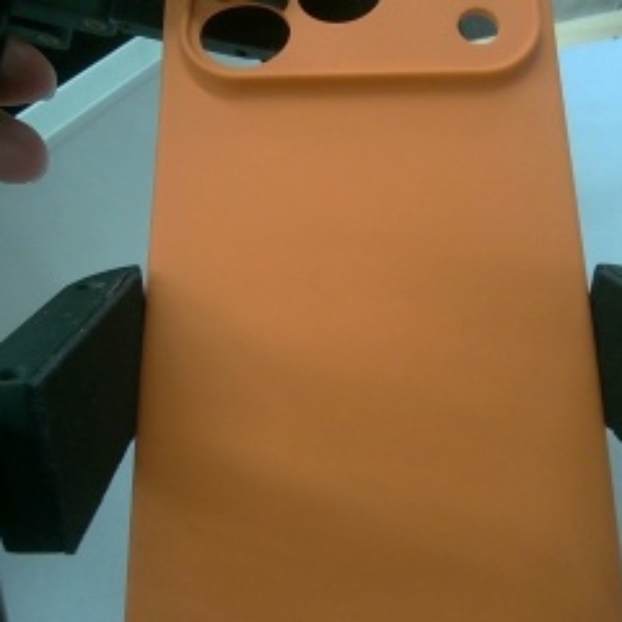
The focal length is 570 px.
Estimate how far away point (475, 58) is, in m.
0.101
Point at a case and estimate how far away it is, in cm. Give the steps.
Pixel: (361, 322)
Endpoints: (149, 311), (587, 311)
Size in pixels = 587 - 149 = 438 px
Real size ≈ 7.3 cm
Distance = focal length · real size / size in pixels = 570 · 7.3 / 438 = 9.5 cm
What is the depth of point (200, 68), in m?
0.102
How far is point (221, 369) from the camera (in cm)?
9.3
